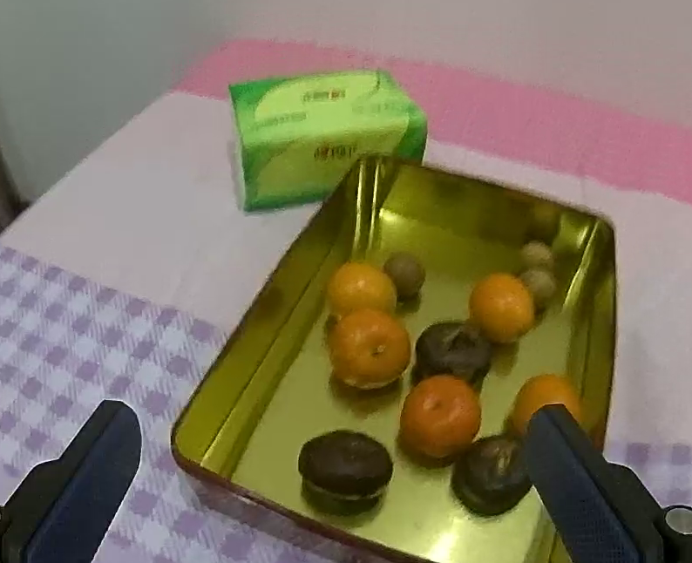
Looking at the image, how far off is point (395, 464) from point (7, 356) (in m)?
0.242

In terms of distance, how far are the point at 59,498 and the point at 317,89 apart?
356 mm

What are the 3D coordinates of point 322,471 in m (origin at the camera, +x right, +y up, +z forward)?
(-0.010, -0.083, 0.224)

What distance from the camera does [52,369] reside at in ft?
0.928

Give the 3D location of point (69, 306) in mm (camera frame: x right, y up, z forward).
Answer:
(-179, -18, 316)

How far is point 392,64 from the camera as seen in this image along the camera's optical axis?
0.559m

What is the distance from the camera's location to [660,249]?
364mm

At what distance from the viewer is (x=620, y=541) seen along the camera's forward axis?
0.222 feet

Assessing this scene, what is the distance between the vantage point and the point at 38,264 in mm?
341

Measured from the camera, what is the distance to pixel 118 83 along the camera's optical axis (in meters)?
0.736

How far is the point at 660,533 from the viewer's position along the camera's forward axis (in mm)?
67

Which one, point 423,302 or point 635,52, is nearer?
point 423,302

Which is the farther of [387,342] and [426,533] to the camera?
[387,342]

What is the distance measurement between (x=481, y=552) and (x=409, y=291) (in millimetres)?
158

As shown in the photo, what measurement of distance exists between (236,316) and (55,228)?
0.176 meters

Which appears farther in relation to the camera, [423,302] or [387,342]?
[423,302]

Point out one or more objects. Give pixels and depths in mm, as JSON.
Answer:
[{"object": "table cloth", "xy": [24, 332], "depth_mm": 300}, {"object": "gold tin tray", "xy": [242, 367], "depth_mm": 260}, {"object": "green tissue pack", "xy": [329, 140], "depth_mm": 353}]

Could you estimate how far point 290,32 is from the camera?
0.589 metres
